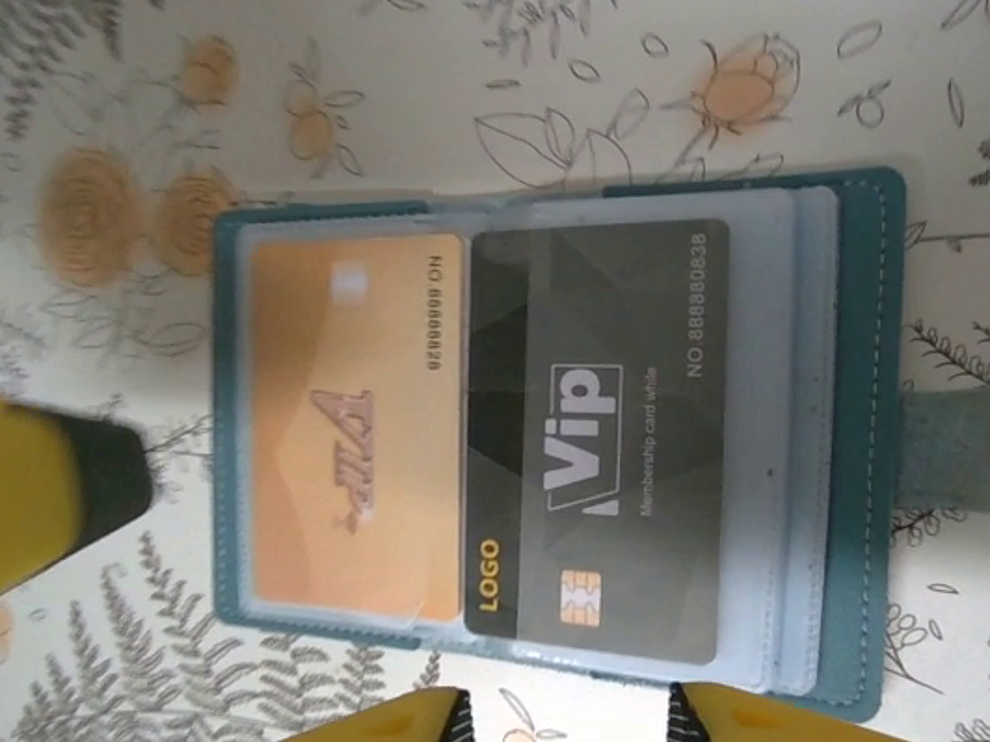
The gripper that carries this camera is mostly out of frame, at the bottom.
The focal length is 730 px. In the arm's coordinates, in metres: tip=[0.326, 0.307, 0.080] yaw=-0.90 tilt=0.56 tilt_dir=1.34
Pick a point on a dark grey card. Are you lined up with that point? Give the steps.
Dark grey card: pixel (603, 471)
Spot straight below the gripper: (665, 618)
Offset right in the image: about -0.012 m
Offset up in the image: about 0.029 m
Image right, in the arm's axes = (cos(yaw), sin(yaw)) = (cos(-0.90), sin(-0.90)) = (0.622, -0.783)
Image up, in the arm's axes = (-sin(yaw), cos(yaw)) = (0.783, 0.622)
Move = offset right * image right + offset up * image up = -0.012 * (0.622, -0.783) + 0.029 * (0.783, 0.622) = (0.015, 0.027) m
New position = tip + move = (0.326, 0.307) + (0.015, 0.027) = (0.341, 0.334) m
Distance to move = sqrt(0.015^2 + 0.027^2) = 0.031 m
Lined up (within 0.02 m)? 0.031 >= 0.02, so no
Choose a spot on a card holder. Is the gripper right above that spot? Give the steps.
Card holder: pixel (864, 551)
Spot straight below the gripper: (665, 618)
Offset right in the image: about 0.037 m
Offset up in the image: about 0.014 m
Image right, in the arm's axes = (cos(yaw), sin(yaw)) = (cos(-0.90), sin(-0.90)) = (0.622, -0.783)
Image up, in the arm's axes = (-sin(yaw), cos(yaw)) = (0.783, 0.622)
Move = offset right * image right + offset up * image up = 0.037 * (0.622, -0.783) + 0.014 * (0.783, 0.622) = (0.034, -0.020) m
New position = tip + move = (0.326, 0.307) + (0.034, -0.020) = (0.360, 0.287) m
Distance to move = sqrt(0.034^2 + (-0.020)^2) = 0.039 m
Lined up (within 0.02 m)? 0.039 >= 0.02, so no
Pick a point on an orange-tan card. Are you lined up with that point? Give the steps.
Orange-tan card: pixel (352, 432)
Spot straight below the gripper: (665, 618)
Offset right in the image: about -0.071 m
Offset up in the image: about 0.037 m
Image right, in the arm's axes = (cos(yaw), sin(yaw)) = (cos(-0.90), sin(-0.90)) = (0.622, -0.783)
Image up, in the arm's axes = (-sin(yaw), cos(yaw)) = (0.783, 0.622)
Move = offset right * image right + offset up * image up = -0.071 * (0.622, -0.783) + 0.037 * (0.783, 0.622) = (-0.015, 0.079) m
New position = tip + move = (0.326, 0.307) + (-0.015, 0.079) = (0.311, 0.386) m
Distance to move = sqrt((-0.015)^2 + 0.079^2) = 0.080 m
Lined up (within 0.02 m)? 0.080 >= 0.02, so no
